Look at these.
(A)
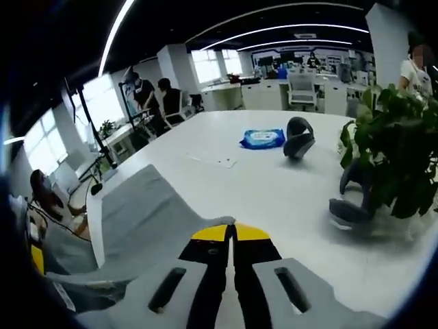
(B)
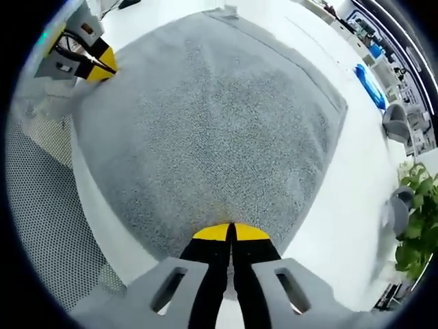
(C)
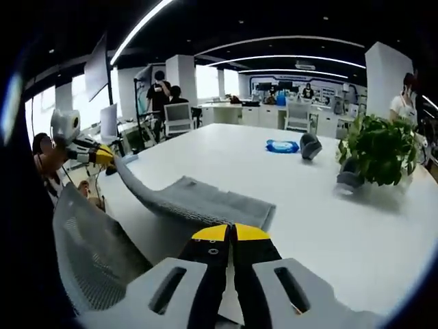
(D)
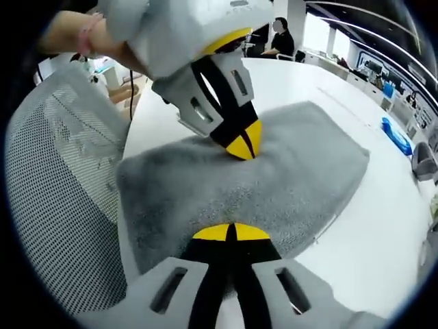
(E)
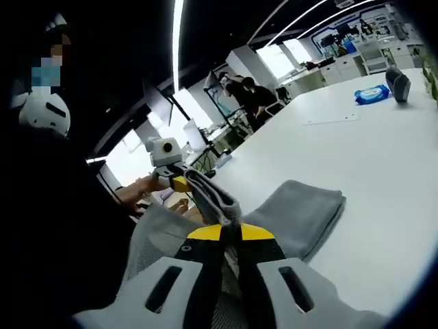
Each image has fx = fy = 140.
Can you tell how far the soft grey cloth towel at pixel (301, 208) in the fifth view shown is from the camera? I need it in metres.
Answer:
0.25 meters
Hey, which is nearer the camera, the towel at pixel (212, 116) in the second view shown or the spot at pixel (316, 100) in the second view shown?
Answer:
the towel at pixel (212, 116) in the second view shown
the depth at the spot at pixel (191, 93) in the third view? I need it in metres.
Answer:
4.51 meters
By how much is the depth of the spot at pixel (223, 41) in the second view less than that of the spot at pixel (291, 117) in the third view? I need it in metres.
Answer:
2.40 meters
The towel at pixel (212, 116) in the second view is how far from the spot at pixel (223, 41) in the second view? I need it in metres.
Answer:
0.14 meters
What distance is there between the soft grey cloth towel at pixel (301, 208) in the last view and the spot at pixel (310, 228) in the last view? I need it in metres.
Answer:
0.05 meters
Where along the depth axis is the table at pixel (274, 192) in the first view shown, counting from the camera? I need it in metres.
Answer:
0.36 meters
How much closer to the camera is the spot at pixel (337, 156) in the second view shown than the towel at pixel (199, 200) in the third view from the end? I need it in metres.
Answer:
0.26 meters
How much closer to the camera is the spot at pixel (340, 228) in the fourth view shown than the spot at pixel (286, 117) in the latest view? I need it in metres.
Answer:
0.73 meters
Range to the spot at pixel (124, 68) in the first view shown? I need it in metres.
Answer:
3.18 meters
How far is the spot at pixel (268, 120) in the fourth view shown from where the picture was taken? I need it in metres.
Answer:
0.22 meters
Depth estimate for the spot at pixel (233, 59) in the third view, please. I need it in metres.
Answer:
5.08 meters
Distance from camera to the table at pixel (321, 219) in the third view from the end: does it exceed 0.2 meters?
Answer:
yes
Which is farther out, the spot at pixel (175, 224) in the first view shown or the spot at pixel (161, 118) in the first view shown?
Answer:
the spot at pixel (161, 118) in the first view shown
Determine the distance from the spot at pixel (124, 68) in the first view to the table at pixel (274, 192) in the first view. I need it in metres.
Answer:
5.48 meters
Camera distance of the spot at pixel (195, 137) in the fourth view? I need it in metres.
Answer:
0.19 meters
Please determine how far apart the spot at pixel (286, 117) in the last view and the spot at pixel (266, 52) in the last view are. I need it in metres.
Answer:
5.59 meters
